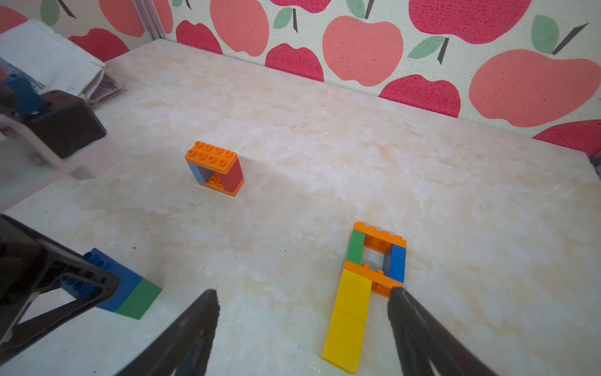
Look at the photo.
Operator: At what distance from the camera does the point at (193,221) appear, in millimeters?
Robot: roughly 297 mm
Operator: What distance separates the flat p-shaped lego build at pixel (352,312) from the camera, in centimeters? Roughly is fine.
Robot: roughly 21 cm
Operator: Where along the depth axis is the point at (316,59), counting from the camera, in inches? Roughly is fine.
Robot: roughly 21 in
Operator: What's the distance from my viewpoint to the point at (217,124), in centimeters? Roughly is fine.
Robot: roughly 43 cm
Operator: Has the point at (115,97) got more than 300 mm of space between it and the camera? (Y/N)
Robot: Y
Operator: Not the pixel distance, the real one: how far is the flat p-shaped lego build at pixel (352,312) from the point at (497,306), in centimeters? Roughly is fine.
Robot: roughly 18 cm
